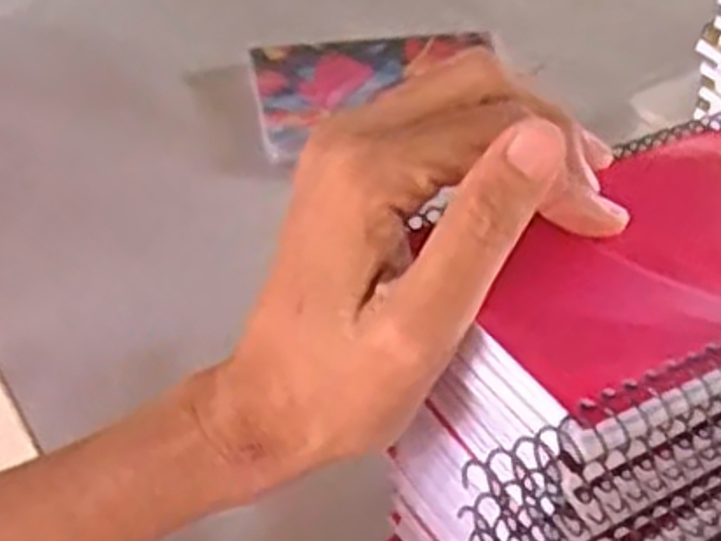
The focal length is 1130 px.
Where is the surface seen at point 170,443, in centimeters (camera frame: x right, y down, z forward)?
(-5.1, 4.7, 30.8)

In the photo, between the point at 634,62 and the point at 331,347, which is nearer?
the point at 331,347

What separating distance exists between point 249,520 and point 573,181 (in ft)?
0.936

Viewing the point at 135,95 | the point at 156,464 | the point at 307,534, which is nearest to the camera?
the point at 156,464

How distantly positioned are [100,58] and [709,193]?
60.5 cm

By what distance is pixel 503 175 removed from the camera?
27.3 centimetres

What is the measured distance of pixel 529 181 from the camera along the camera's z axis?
27.5 centimetres

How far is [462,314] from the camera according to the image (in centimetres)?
27.3

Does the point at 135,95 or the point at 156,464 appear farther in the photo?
the point at 135,95

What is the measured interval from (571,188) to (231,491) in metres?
0.122

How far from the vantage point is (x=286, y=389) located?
0.298 metres

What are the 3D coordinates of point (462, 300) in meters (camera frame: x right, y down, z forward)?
(0.025, 0.007, 0.272)

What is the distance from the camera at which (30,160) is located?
2.470ft

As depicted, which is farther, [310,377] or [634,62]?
[634,62]

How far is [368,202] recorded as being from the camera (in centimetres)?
28.1

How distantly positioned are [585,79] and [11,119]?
15.81 inches

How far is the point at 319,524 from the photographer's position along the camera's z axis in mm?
550

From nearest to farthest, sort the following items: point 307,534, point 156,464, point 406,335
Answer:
point 406,335, point 156,464, point 307,534

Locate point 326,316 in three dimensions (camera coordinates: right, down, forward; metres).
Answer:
(-0.009, 0.012, 0.288)

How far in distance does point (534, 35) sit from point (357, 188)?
0.619m

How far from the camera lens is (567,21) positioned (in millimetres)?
890

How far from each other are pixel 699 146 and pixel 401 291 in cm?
11.7

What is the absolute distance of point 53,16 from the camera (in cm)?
87.7
